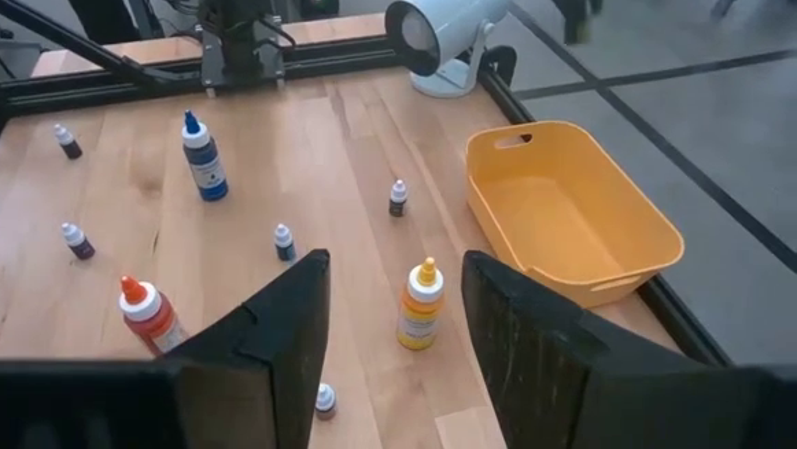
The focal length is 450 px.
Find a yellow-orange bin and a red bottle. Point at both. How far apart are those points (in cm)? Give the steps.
Yellow-orange bin: pixel (579, 231), depth ≈ 49.1 cm
Red bottle: pixel (146, 306), depth ≈ 33.5 cm
Gap in the image plane ≈ 40.9 cm
Depth gap = 49.1 - 33.5 = 15.6 cm
Distance = √(gap in the image plane² + depth gap²) = √(40.9² + 15.6²) = 43.8 cm
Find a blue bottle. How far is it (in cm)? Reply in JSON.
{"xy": [200, 150], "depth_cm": 48.2}
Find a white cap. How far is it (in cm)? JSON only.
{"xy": [328, 401], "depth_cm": 35.1}
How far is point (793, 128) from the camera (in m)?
1.937
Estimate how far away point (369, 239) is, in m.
0.494
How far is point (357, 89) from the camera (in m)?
0.694
